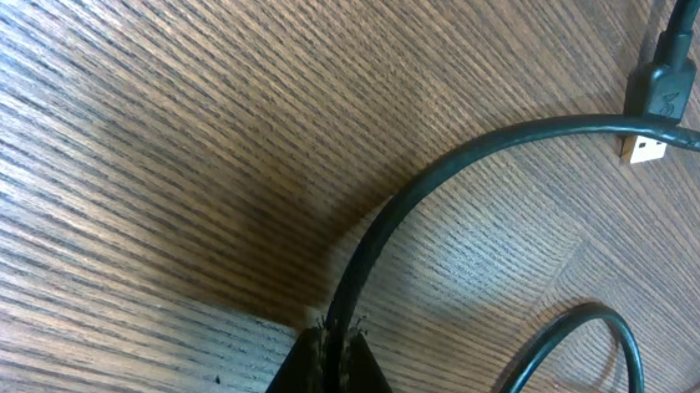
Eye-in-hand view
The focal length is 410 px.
What's the distance to the point at 5,239 from the camera position? Answer: 6.9 centimetres
The point at 326,238 is how far from the camera? Answer: 9.9 centimetres
Checking: how far is the point at 127,8 from my camera right now? Answer: 6.8 centimetres
Tell me the distance from the viewpoint to the point at 579,121. Answer: 12.3 centimetres
Estimate depth: the point at 445,372. Answer: 13.5 centimetres
